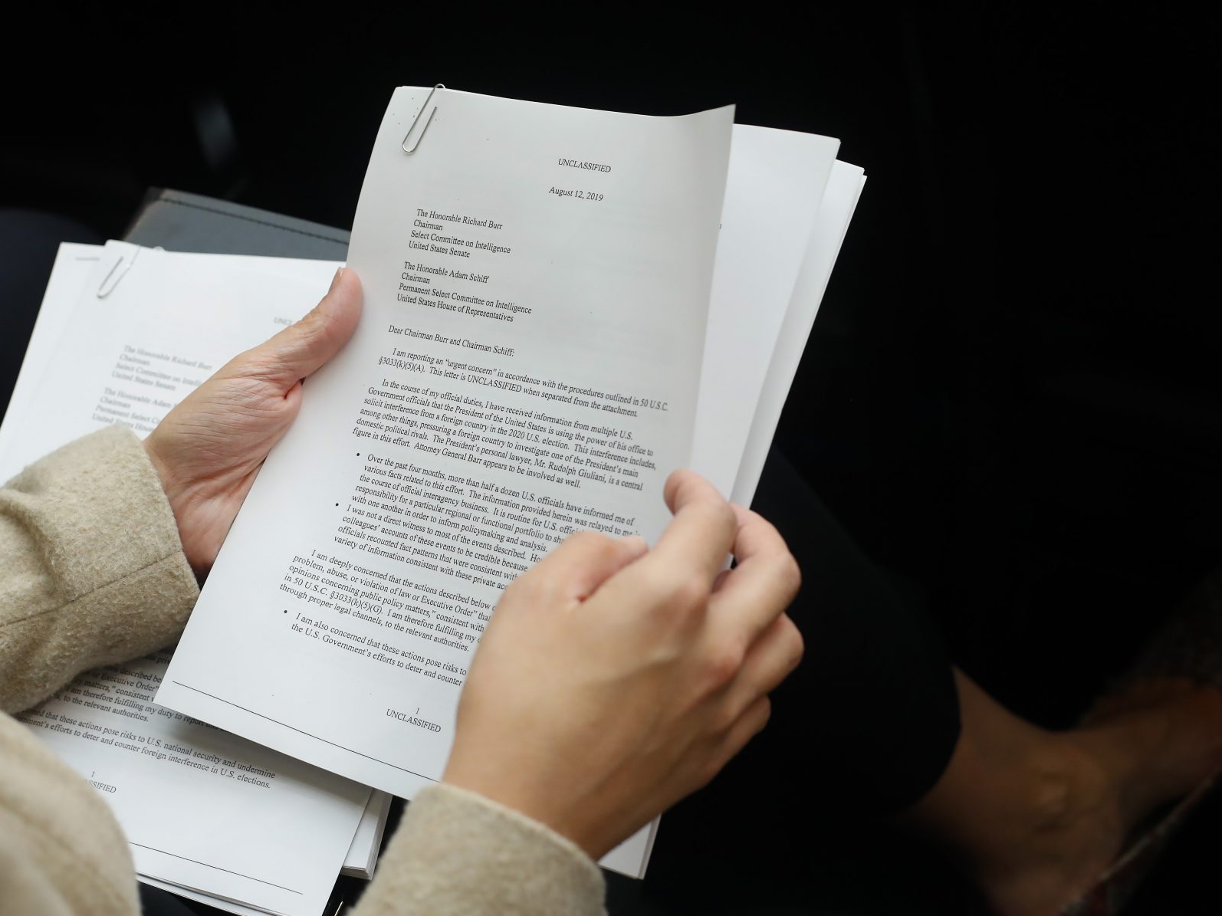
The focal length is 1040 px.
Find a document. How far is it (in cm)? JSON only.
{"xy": [464, 419], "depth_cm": 40.5}
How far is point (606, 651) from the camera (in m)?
0.306
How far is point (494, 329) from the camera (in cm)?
40.7
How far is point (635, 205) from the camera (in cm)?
38.9
